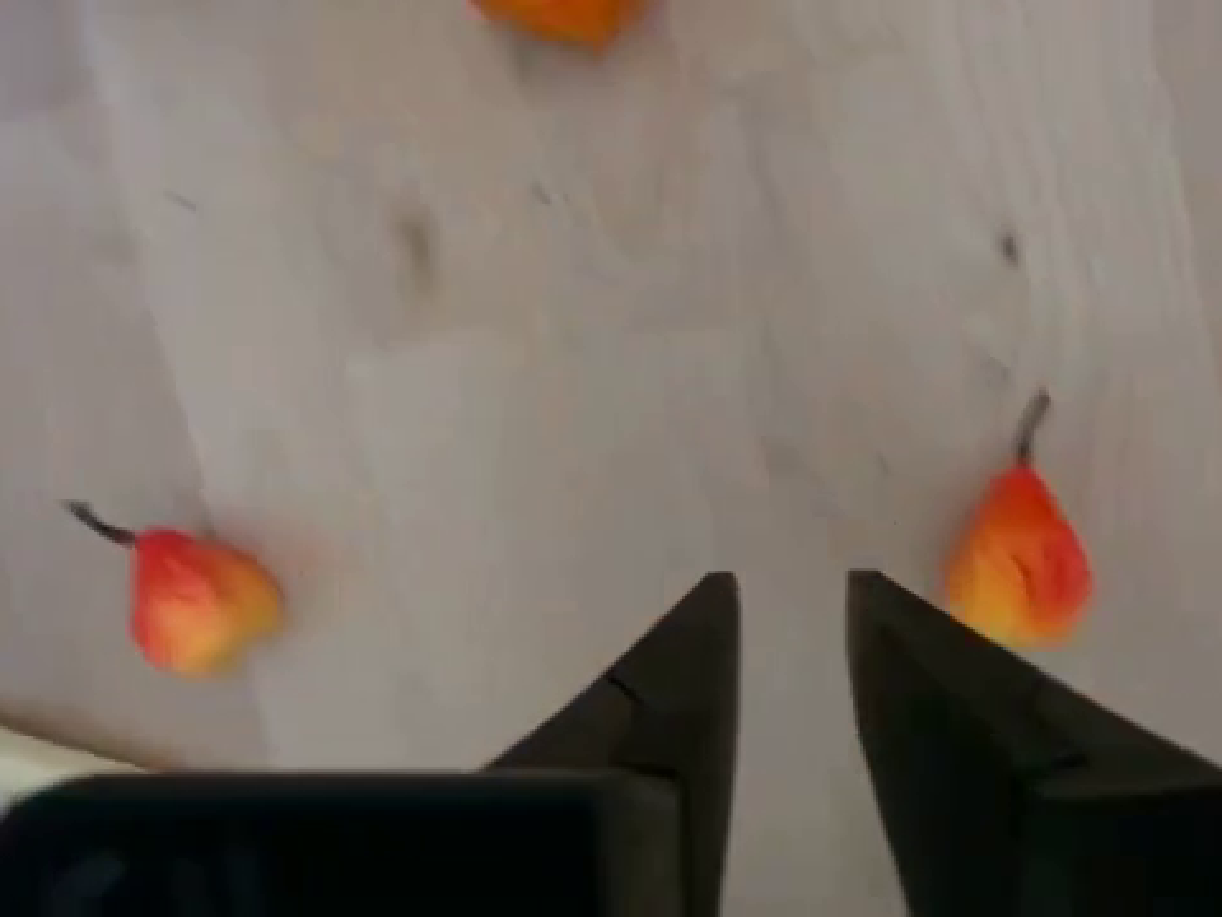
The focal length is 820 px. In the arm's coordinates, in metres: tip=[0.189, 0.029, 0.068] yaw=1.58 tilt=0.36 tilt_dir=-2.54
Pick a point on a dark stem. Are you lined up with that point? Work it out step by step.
Dark stem: at (98, 523)
Spot straight below the gripper: (822, 527)
Gap right in the image ≈ -0.188 m
Gap up in the image ≈ -0.005 m
Image right, in the arm's axes = (cos(yaw), sin(yaw)) = (cos(1.58), sin(1.58)) = (-0.009, 1.000)
Image up, in the arm's axes = (-sin(yaw), cos(yaw)) = (-1.000, -0.009)
Move = gap right · image right + gap up · image up = -0.188 · (-0.009, 1.000) + (-0.005) · (-1.000, -0.009) = (0.007, -0.188) m
Goal = tip + move = (0.189, 0.029) + (0.007, -0.188) = (0.196, -0.159) m
Distance to move = √(0.007² + (-0.188)²) = 0.188 m
Lined up (within 0.02 m)? 0.188 ≥ 0.02, so no
